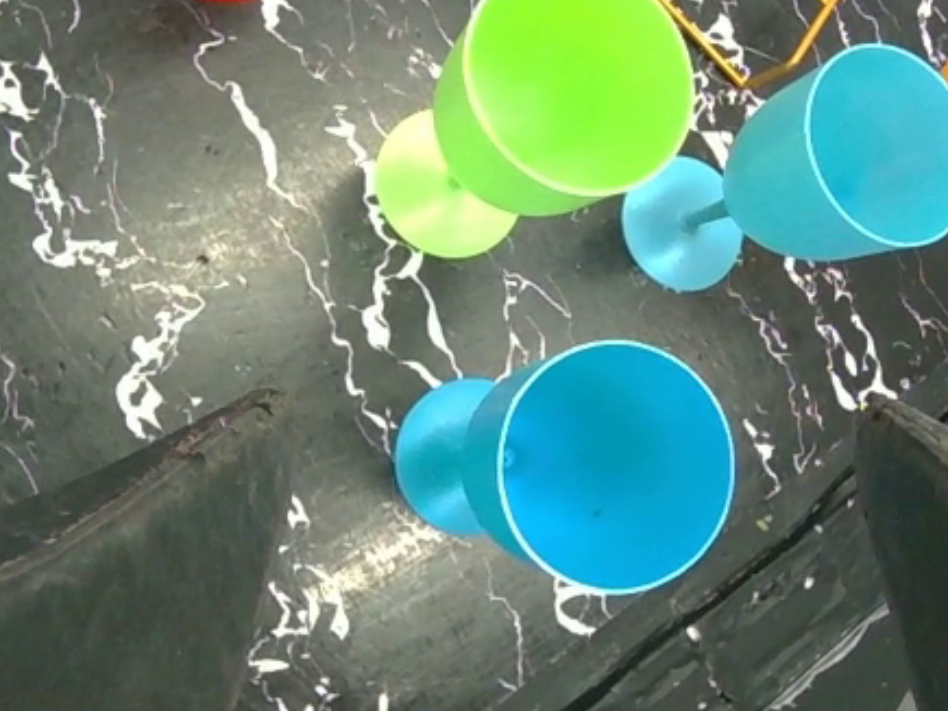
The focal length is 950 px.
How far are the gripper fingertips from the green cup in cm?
24.3 centimetres
